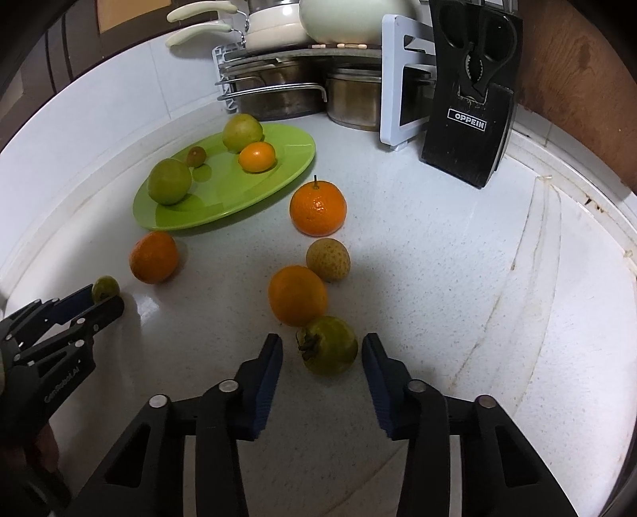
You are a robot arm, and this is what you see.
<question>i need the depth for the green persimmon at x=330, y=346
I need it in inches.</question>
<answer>The distance between the lens and the green persimmon at x=330, y=346 is 4.2 in.</answer>
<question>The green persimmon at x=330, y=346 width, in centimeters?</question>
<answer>The breadth of the green persimmon at x=330, y=346 is about 2.7 cm.</answer>
